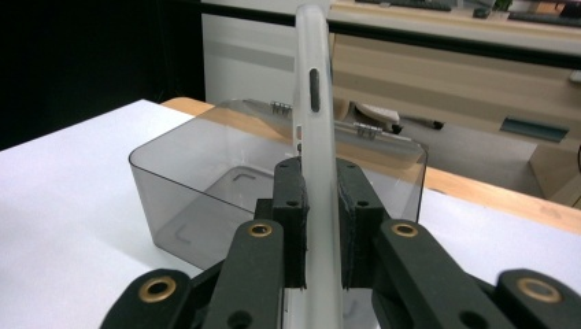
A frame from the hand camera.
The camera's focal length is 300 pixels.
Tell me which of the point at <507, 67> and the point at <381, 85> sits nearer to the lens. The point at <507, 67>.
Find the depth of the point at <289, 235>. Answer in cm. 7.6cm.
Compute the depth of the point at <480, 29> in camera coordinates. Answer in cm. 108.3cm.
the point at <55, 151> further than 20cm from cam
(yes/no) Yes.
